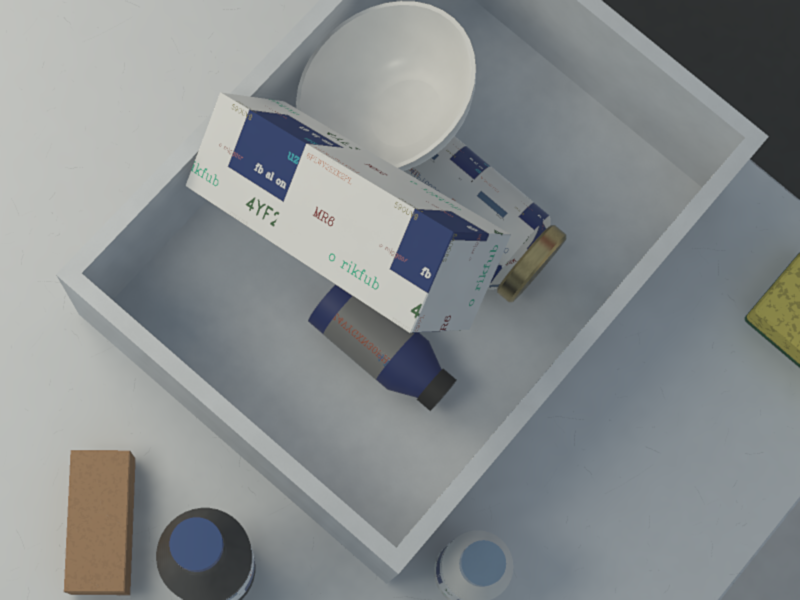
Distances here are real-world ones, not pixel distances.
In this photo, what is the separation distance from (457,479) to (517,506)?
0.436 feet

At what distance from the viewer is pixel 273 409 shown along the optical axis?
1149 millimetres

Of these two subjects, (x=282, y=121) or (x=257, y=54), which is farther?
(x=257, y=54)

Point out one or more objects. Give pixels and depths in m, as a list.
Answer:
- box (100,522): 1.082 m

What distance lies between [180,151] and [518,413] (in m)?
0.289

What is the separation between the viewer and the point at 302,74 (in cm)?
112.4

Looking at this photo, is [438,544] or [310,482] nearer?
[310,482]

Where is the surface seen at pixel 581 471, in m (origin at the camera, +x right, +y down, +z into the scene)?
(0.134, 0.127, 1.158)

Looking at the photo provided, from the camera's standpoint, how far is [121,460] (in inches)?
43.01

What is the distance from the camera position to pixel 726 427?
1.174 m

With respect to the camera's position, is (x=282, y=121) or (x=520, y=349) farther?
(x=520, y=349)

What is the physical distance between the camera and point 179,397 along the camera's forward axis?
43.92 inches

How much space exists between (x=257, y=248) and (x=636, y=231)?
11.38 inches

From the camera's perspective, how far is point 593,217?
1.201m

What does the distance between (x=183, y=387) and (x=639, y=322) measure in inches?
14.16

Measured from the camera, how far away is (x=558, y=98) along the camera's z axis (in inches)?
48.08

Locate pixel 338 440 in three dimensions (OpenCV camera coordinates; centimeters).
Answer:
(-4.5, 10.3, 114.8)

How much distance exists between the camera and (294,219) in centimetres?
102.0
